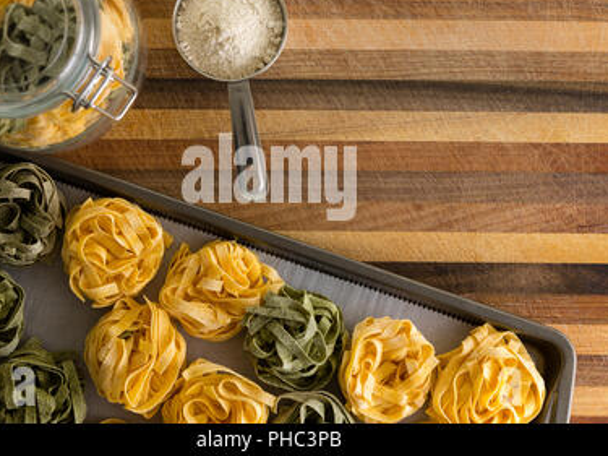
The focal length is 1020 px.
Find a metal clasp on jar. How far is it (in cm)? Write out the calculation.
Position in the image: (99, 88)
Edge pixels: (67, 93), (137, 98)
Size in pixels = √((137 - 67)² + (98 - 93)²) = 70 px
Physical size ≈ 4.2 cm
Distance from the camera = focal length · physical size / size in pixels = 1020 · 4.2 / 70 = 61.2 cm
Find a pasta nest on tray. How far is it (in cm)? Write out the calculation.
Position in the image: (216, 288)
Edge pixels: (162, 305), (273, 268)
Size in pixels = √((273 - 162)² + (305 - 268)²) = 117 px
Physical size ≈ 7.6 cm
Distance from the camera = focal length · physical size / size in pixels = 1020 · 7.6 / 117 = 66.3 cm
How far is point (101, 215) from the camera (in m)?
0.652
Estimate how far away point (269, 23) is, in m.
0.708
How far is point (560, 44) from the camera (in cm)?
74.2
